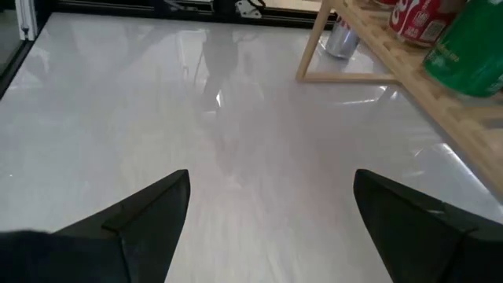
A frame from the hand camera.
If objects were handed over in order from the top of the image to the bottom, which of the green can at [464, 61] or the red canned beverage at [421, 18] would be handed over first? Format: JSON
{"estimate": "the red canned beverage"}
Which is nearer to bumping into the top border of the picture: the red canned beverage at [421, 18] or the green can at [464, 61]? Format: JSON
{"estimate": "the red canned beverage"}
